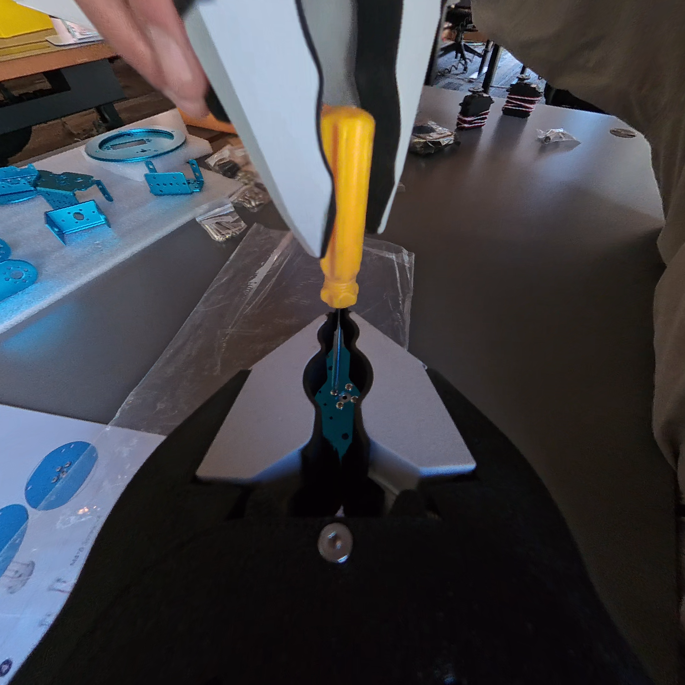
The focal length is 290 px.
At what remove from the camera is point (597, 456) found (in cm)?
16.9

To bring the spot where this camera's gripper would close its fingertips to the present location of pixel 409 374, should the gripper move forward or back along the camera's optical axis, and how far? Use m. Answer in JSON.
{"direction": "back", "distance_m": 0.059}

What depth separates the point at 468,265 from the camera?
0.874 ft

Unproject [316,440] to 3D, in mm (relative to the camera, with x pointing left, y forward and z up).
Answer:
(7, 73, -25)

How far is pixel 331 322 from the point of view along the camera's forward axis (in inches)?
5.08

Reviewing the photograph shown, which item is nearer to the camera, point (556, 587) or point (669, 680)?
point (556, 587)

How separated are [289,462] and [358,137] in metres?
0.088

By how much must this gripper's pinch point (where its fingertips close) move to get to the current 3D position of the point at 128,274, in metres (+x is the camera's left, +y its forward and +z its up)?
(0.195, 0.110, 0.048)

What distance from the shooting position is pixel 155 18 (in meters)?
0.071

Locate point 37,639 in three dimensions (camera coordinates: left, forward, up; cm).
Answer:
(13.2, 12.4, -12.9)

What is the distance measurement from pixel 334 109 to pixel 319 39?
3.9cm

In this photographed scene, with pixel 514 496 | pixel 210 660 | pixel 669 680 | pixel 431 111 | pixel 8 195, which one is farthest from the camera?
pixel 431 111

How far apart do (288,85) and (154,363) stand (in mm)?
200

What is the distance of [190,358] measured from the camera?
20.9cm

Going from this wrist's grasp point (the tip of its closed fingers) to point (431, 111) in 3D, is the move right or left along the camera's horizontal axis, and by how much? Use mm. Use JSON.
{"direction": "right", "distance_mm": 155}

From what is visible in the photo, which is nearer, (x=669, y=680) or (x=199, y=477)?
(x=199, y=477)

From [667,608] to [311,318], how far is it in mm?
243

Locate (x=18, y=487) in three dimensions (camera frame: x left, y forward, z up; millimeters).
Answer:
(180, 160, -81)

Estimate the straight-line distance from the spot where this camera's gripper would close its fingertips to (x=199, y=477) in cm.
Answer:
10.4

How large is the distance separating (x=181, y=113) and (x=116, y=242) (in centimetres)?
32.9

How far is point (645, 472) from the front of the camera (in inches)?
6.43

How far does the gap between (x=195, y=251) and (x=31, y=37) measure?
4.259ft

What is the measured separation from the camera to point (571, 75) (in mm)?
243

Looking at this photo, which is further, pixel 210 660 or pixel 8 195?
pixel 8 195

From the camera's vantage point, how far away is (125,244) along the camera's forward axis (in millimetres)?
282

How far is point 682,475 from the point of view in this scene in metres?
0.157

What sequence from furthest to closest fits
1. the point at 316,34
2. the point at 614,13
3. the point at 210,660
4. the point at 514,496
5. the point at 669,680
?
the point at 614,13, the point at 669,680, the point at 316,34, the point at 514,496, the point at 210,660
